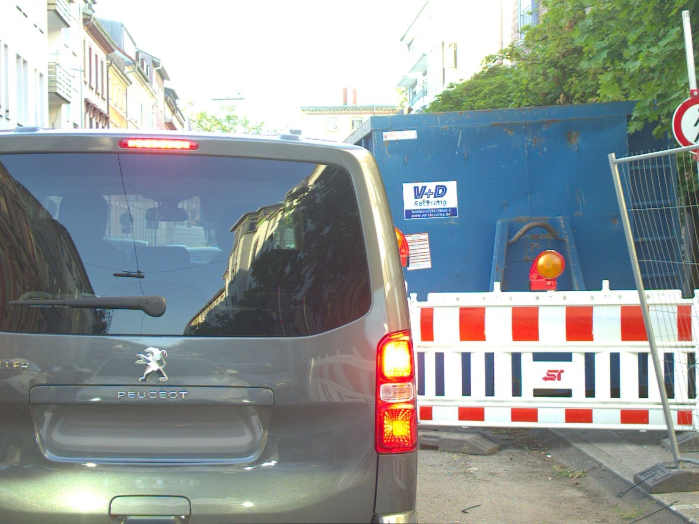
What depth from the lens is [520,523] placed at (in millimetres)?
8319

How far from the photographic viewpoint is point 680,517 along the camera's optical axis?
8.18 meters

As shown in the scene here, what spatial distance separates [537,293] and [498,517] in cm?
412

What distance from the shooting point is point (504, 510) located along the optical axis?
28.4 feet

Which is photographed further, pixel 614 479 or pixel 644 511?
pixel 614 479

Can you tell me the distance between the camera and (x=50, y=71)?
1884 inches

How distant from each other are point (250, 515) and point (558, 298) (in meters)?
7.95

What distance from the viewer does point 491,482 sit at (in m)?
9.86

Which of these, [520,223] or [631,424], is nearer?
[631,424]

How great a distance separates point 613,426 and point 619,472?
64 cm

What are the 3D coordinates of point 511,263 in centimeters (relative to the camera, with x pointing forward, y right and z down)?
(1216, 132, 1)

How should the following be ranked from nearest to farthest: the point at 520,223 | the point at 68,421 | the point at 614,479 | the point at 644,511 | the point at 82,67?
1. the point at 68,421
2. the point at 644,511
3. the point at 614,479
4. the point at 520,223
5. the point at 82,67

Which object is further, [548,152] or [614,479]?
[548,152]

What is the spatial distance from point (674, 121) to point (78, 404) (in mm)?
8425

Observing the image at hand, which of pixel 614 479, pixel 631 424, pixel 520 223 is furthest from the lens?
pixel 520 223

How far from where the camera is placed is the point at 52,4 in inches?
1925

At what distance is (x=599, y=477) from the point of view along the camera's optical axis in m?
10.2

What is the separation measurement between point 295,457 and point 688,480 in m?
4.40

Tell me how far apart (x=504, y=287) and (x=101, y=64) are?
5216cm

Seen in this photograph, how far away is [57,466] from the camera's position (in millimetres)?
4798

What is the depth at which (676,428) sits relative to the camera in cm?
1045

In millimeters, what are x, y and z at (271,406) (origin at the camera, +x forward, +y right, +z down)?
(4819, -250, 462)

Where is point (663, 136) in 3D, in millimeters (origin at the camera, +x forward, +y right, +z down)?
(12553, 2633, -1042)
